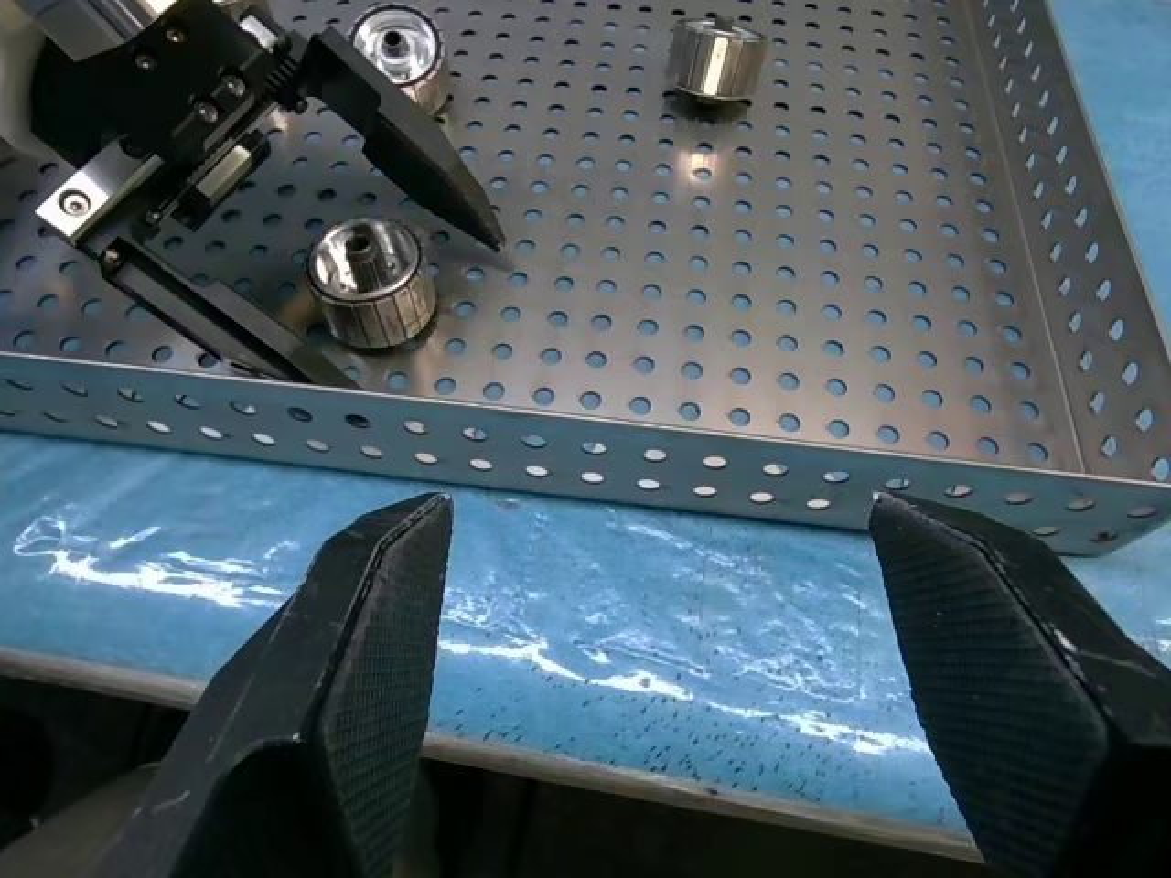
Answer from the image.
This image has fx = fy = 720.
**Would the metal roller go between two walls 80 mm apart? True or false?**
True.

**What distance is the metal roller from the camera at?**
Approximately 205 mm.

